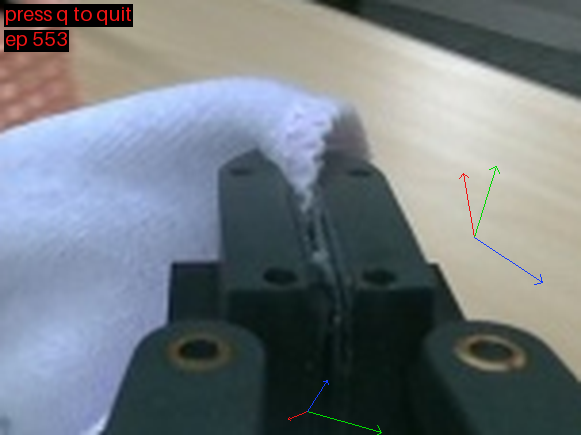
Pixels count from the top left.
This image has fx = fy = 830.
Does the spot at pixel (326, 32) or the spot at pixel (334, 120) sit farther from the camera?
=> The spot at pixel (326, 32).
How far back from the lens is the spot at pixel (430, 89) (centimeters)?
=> About 51.9 cm.
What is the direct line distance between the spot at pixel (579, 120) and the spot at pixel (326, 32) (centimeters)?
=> About 19.0 cm.
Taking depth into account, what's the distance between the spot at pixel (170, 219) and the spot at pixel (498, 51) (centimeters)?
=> About 163.2 cm.
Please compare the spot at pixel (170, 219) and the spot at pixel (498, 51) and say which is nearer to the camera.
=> The spot at pixel (170, 219).
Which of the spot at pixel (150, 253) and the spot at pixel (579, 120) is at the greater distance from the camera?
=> The spot at pixel (579, 120).
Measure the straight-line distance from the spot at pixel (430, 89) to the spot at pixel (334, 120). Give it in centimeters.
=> About 39.7 cm.
